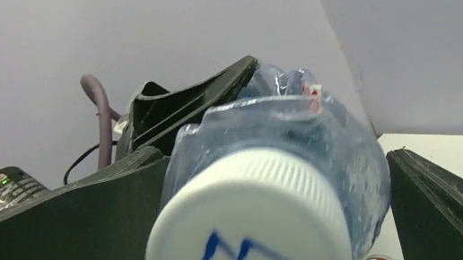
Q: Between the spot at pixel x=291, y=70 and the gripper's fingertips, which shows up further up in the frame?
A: the spot at pixel x=291, y=70
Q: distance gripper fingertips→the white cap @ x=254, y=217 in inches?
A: 3.4 in
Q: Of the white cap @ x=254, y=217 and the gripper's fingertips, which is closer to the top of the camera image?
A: the gripper's fingertips
